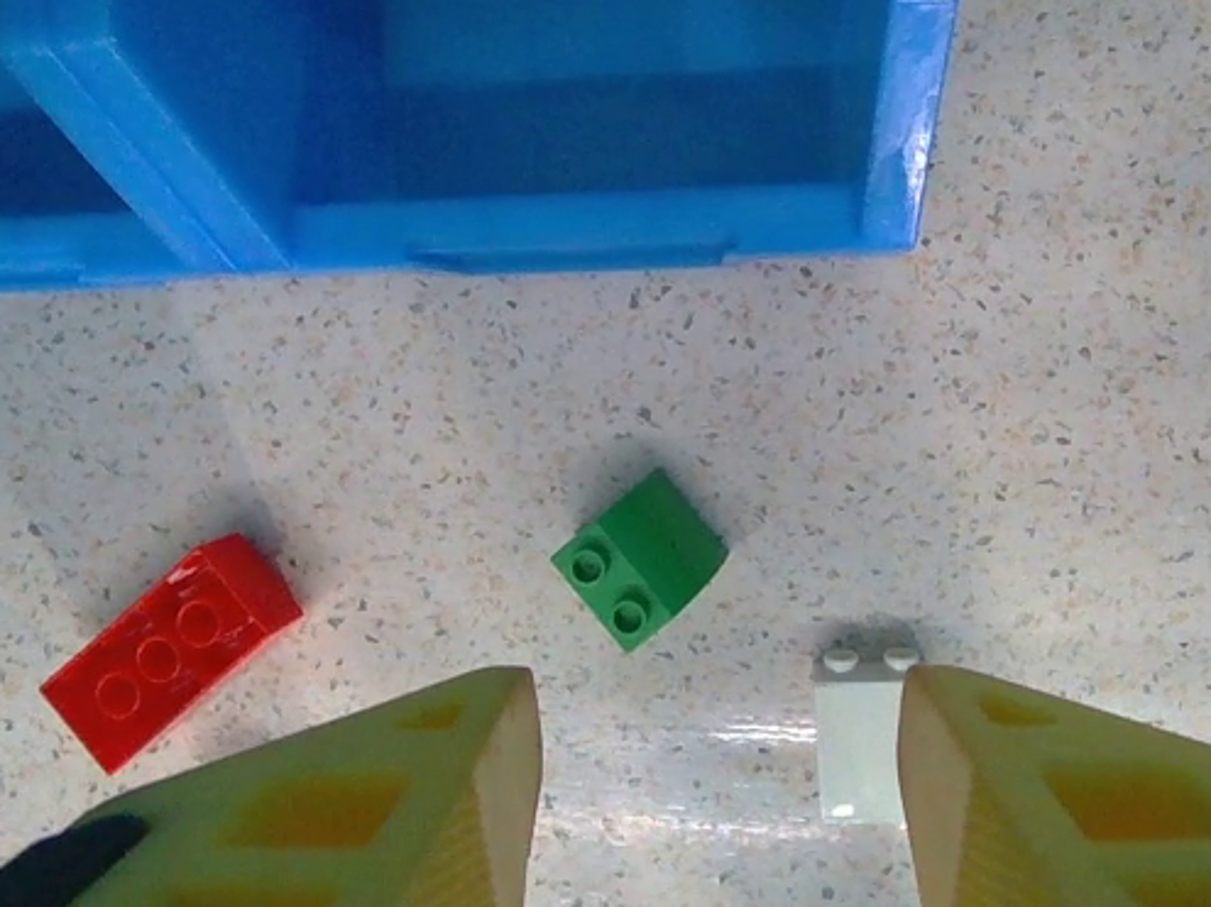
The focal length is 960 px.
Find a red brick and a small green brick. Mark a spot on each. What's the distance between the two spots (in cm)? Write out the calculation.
Red brick: at (170, 619), depth ≈ 26.0 cm
Small green brick: at (642, 556), depth ≈ 24.2 cm
Difference in the image plane ≈ 13.2 cm
Depth difference = 26.0 - 24.2 = 1.8 cm
Straight-line distance = sqrt(difference in the image plane^2 + depth difference^2) = sqrt(13.2^2 + 1.8^2) = 13.3 cm
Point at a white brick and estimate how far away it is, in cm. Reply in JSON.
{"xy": [862, 693], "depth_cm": 24.8}
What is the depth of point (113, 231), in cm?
22.1
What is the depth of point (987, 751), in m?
0.071
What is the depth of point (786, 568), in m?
0.266
